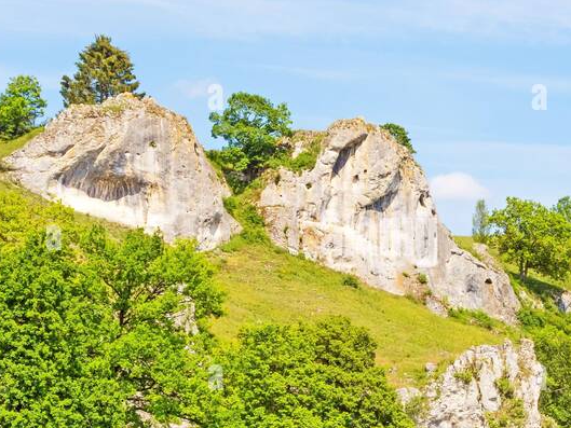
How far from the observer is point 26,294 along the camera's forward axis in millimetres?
57343

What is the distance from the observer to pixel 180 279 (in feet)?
227

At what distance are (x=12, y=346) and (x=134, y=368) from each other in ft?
28.7

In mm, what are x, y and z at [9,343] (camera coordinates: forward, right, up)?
(55951, -13273, -6291)

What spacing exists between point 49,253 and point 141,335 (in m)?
6.62

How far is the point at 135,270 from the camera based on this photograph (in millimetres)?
68190

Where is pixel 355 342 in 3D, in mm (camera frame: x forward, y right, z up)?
(77209, 4778, -8760)

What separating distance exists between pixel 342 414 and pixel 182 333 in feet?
41.0

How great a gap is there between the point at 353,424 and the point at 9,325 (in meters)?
25.9

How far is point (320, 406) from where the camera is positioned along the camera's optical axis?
72406mm

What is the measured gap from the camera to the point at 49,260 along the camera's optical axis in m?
61.4

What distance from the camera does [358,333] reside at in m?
77.9

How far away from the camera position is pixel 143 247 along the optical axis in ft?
226

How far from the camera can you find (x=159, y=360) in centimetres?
6301

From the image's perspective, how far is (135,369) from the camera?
6308cm

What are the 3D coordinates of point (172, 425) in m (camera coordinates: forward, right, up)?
(69.66, -6.90, -12.93)

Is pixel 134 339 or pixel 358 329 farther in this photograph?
pixel 358 329

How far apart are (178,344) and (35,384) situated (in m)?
12.0

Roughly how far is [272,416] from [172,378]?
1036 centimetres
